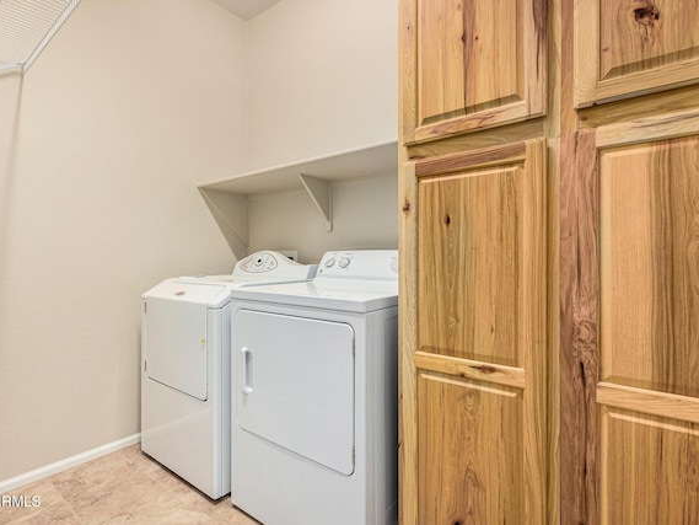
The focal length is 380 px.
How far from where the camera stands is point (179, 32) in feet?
8.14

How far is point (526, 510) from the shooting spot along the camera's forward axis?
987 millimetres

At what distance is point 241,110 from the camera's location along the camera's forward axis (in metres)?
2.89

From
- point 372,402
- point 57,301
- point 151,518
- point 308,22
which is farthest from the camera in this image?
point 308,22

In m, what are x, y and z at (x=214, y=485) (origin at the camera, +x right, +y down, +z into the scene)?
(-0.61, 1.00, 1.72)

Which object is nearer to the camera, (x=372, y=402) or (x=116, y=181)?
(x=372, y=402)

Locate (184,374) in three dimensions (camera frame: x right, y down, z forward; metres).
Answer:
(-0.80, 0.54, 1.85)

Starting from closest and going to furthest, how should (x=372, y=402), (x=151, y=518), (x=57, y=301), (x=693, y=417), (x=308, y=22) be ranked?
1. (x=693, y=417)
2. (x=372, y=402)
3. (x=151, y=518)
4. (x=57, y=301)
5. (x=308, y=22)

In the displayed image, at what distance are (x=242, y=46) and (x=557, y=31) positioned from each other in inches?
101

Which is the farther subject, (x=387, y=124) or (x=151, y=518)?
(x=387, y=124)

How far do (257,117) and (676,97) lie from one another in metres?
2.60

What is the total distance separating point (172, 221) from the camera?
2.46 m

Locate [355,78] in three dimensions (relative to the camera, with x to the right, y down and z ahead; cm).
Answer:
(4, -112, 234)

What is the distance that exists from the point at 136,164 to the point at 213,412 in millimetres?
1537

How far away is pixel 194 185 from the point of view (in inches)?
102

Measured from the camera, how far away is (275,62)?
276cm

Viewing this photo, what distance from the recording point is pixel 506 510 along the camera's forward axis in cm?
102

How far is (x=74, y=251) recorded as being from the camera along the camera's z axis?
204 centimetres

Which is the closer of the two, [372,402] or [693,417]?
[693,417]

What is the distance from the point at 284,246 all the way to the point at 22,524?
189 cm

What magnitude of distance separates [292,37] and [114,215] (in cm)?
166

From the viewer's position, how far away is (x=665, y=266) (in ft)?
2.69

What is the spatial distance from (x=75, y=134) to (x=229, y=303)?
4.25 feet
